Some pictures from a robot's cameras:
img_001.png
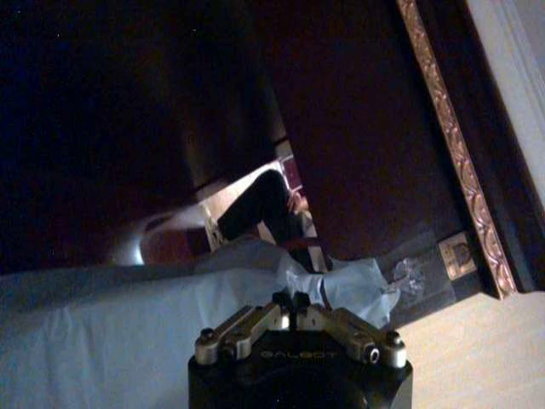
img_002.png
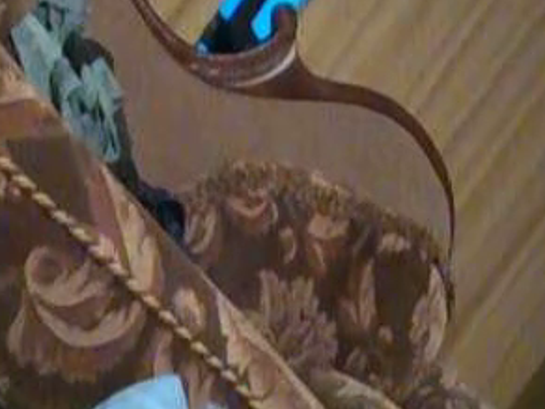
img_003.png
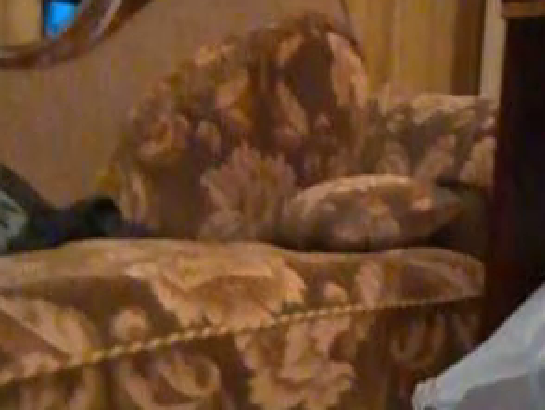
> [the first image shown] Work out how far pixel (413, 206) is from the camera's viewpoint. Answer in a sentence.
In camera coordinates, pixel (413, 206) has a depth of 30.2 cm.
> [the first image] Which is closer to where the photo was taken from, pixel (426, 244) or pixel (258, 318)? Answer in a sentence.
Of pixel (426, 244) and pixel (258, 318), the camera is closer to pixel (258, 318).
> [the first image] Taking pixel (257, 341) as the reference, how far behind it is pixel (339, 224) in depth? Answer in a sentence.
The difference in camera distance, pixel (339, 224) minus pixel (257, 341), is 17.9 cm.
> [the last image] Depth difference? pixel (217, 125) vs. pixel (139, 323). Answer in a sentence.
Relative to the camera, pixel (217, 125) is deeper than pixel (139, 323) by 71.8 cm.
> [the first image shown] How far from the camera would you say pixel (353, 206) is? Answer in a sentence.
The photo places pixel (353, 206) at a depth of 31.9 cm.
